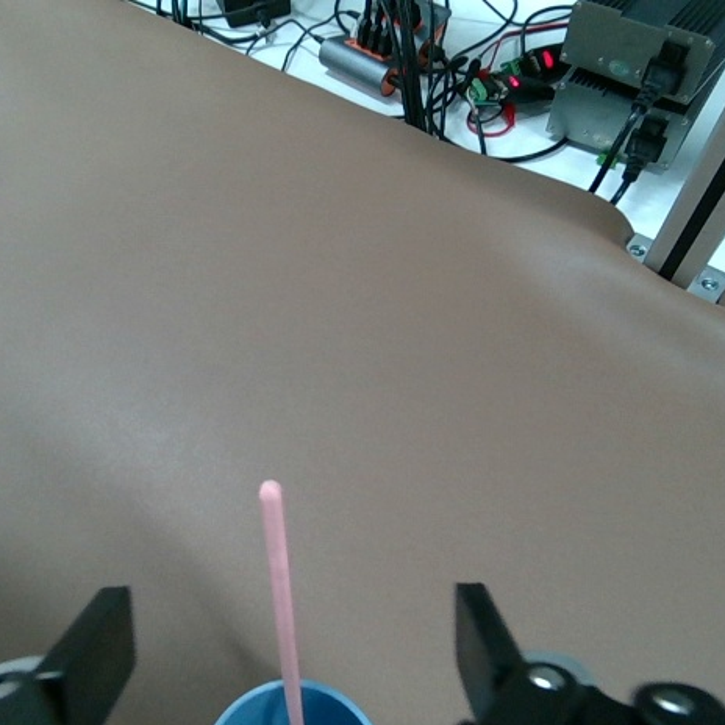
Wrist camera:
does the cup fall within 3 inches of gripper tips No
